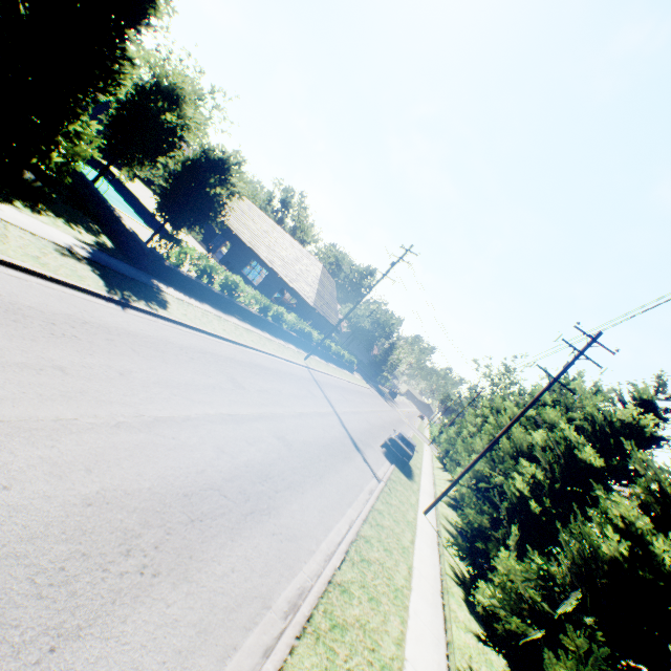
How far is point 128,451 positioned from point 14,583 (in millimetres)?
2415

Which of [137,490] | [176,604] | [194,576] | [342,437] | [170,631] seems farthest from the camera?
[342,437]

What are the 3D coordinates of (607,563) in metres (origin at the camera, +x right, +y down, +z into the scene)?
(6.08, 5.10, 7.50)

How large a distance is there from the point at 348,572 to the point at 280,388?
877cm

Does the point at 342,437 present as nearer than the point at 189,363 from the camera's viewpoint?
No

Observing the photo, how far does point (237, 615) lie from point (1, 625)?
271cm

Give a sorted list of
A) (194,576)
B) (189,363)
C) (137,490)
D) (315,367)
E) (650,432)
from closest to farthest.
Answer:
(194,576)
(137,490)
(189,363)
(650,432)
(315,367)

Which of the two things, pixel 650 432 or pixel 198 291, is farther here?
pixel 198 291

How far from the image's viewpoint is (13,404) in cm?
464

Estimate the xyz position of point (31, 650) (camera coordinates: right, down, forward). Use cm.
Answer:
(-265, 275, 292)

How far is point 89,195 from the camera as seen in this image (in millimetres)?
15297

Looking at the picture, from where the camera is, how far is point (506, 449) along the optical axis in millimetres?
18000

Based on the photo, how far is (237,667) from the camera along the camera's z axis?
13.5 ft

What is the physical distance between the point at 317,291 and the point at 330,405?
17.5m

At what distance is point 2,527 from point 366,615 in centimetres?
622

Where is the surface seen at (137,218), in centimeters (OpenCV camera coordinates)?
(-1667, -986, 2830)

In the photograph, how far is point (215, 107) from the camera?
63594 mm

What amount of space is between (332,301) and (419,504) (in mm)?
28424

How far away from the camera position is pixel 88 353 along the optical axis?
6.78 meters

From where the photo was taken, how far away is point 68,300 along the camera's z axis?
7.84m

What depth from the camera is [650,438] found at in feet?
38.9

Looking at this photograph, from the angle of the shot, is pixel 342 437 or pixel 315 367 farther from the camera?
pixel 315 367

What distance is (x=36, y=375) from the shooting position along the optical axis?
533cm
